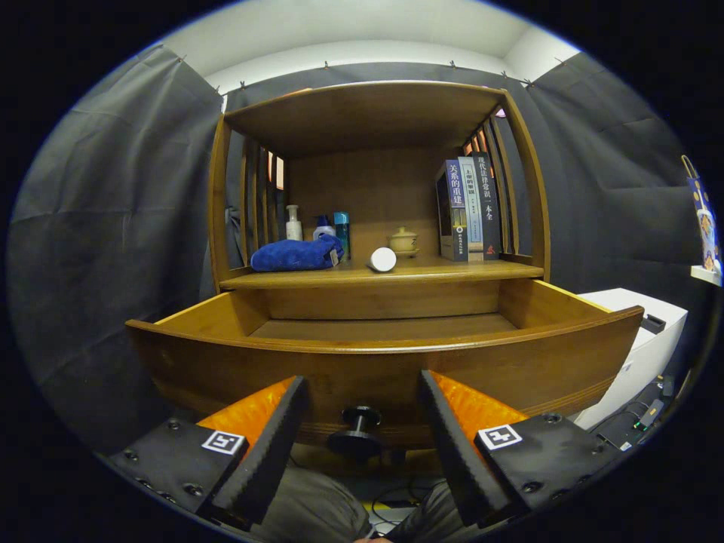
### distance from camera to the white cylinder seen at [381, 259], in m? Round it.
0.42 m.

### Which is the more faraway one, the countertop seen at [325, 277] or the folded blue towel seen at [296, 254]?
The folded blue towel.

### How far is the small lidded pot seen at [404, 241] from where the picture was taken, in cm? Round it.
66 cm.

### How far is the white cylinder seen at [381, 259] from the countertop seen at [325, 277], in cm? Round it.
10 cm.

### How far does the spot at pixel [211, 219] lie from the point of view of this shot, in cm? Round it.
41 cm.

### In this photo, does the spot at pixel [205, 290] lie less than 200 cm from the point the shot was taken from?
Yes.

